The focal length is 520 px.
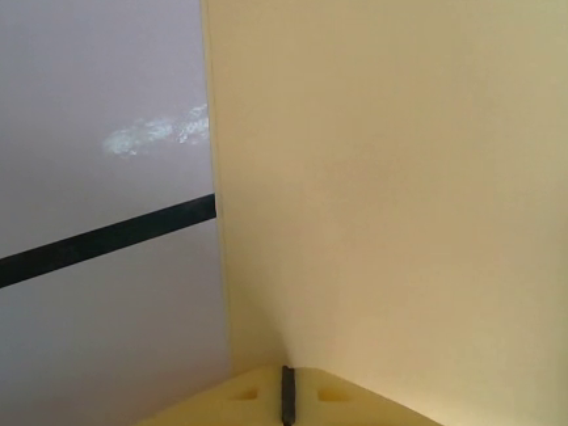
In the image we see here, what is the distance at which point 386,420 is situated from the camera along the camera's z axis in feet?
0.235

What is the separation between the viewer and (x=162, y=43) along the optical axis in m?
0.077

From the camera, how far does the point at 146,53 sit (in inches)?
3.01

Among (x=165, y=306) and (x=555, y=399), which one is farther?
(x=555, y=399)

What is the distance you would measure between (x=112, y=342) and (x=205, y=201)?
1.03 inches

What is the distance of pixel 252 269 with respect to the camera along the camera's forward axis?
3.51 inches

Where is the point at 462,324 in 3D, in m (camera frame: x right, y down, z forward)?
(0.039, 0.025, 0.115)

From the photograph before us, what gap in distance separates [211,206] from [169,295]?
0.052ft

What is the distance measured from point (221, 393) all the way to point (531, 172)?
87 mm

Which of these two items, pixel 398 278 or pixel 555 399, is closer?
pixel 398 278

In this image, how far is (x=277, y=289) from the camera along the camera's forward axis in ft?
0.301

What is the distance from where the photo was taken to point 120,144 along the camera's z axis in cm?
7.6

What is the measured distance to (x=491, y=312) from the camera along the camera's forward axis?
0.119 metres

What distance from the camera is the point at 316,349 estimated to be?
98 mm

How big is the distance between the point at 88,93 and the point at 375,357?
7.2cm

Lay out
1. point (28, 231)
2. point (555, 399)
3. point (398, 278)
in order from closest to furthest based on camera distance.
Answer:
point (28, 231)
point (398, 278)
point (555, 399)

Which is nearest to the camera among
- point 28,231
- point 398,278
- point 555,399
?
point 28,231

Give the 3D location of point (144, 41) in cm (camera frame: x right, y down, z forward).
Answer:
(-2.1, -2.5, 7.6)

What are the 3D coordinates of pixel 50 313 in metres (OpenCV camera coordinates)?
(-0.034, 0.015, 0.075)

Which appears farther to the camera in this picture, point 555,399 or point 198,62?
point 555,399

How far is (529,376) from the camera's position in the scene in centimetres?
13.0

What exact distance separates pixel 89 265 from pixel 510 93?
0.306 ft
